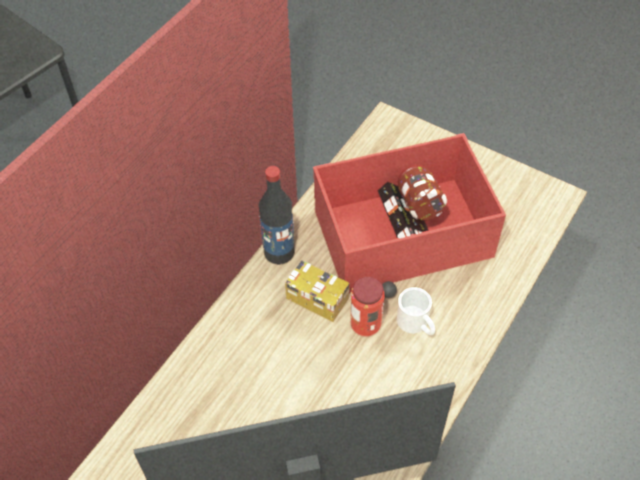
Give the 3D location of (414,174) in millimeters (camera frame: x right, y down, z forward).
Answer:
(226, -157, 2043)

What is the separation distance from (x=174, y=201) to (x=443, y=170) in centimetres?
71.0

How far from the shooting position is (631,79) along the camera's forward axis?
3546 millimetres

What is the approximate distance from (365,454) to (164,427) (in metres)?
0.498

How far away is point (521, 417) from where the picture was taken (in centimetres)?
267.1

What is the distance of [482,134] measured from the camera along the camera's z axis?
3373 millimetres

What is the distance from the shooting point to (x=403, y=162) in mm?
2091

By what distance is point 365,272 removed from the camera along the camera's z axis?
1.957 meters

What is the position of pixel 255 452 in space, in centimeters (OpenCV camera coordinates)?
(-10.8, 35.5, 142.6)

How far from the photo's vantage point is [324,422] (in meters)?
1.390

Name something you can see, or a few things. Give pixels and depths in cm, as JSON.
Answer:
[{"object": "bottle", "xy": [276, 221], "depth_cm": 192.2}, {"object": "mug", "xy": [415, 311], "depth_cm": 197.7}]

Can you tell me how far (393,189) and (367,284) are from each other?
0.334 metres

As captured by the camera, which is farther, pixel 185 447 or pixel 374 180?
pixel 374 180

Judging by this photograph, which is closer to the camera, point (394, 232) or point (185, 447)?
point (185, 447)

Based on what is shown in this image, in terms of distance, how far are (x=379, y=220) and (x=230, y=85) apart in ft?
1.768

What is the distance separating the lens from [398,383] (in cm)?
187.5

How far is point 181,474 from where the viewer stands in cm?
143.2

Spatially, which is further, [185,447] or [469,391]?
[469,391]
